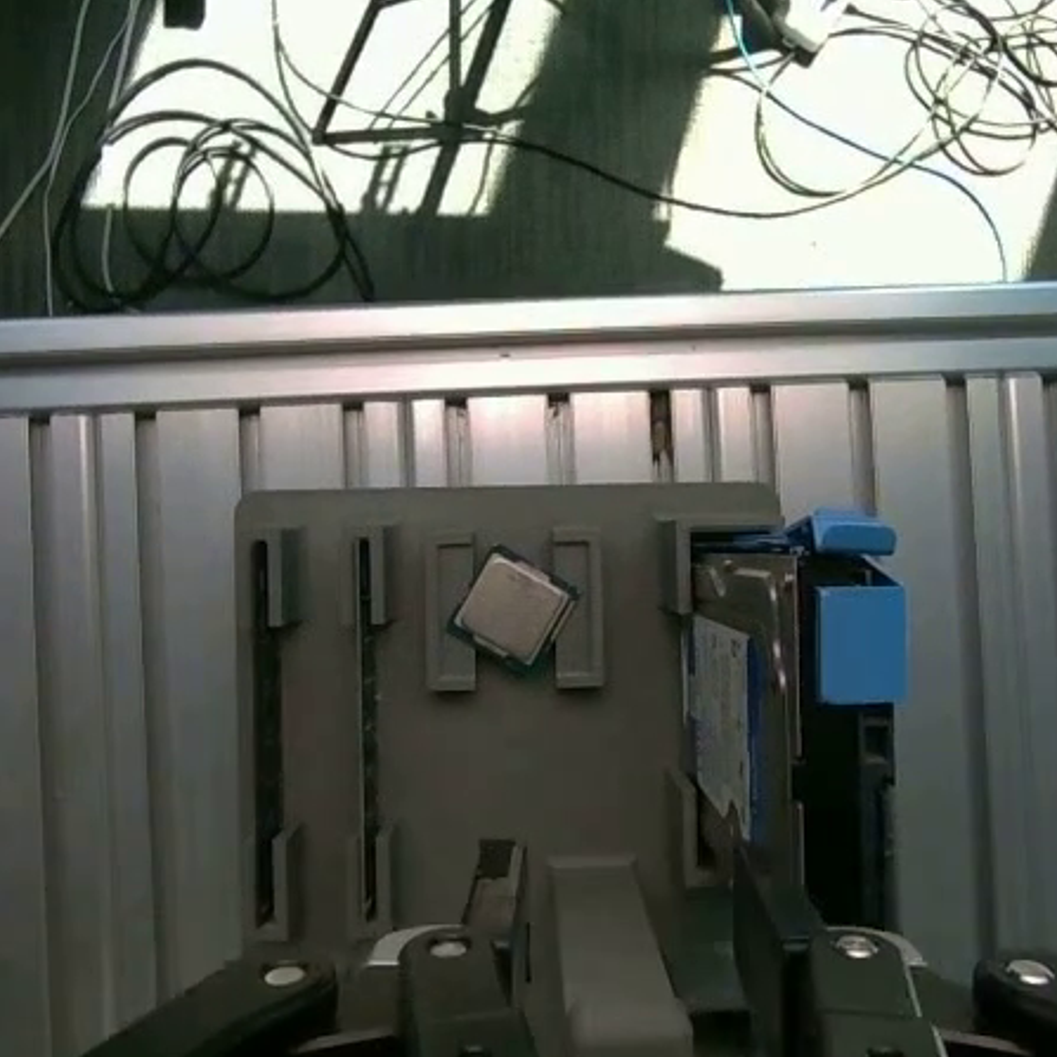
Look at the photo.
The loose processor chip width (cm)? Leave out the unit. 3.7
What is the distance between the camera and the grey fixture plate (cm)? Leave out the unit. 35.2
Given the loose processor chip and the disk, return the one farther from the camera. loose processor chip
